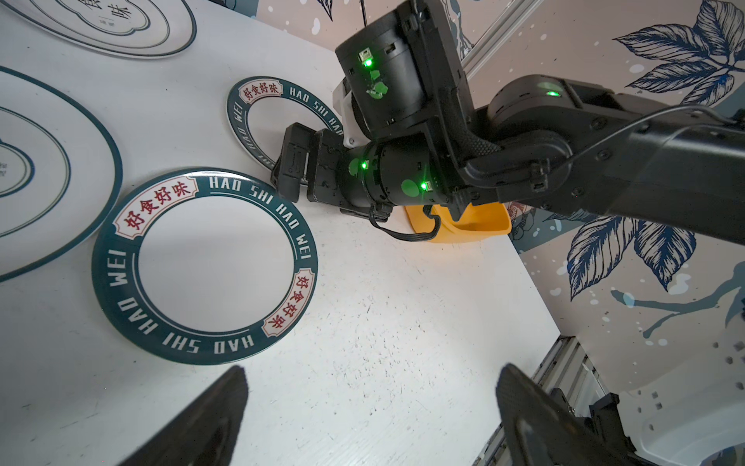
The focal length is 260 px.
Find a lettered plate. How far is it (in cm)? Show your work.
Pixel: (205, 261)
Endpoints: (204, 168), (204, 364)
Span in pixels = 364 - 168 = 196 px
Actual span ≈ 17.5 cm
Depth = focal length × actual span / span in pixels = 260 × 17.5 / 196 = 23.2 cm
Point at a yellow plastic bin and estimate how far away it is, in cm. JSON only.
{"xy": [485, 220], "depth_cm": 56.9}
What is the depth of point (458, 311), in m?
0.43
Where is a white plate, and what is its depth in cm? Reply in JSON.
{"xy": [60, 164], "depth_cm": 21.4}
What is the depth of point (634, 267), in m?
0.55
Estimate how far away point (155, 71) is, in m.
0.31
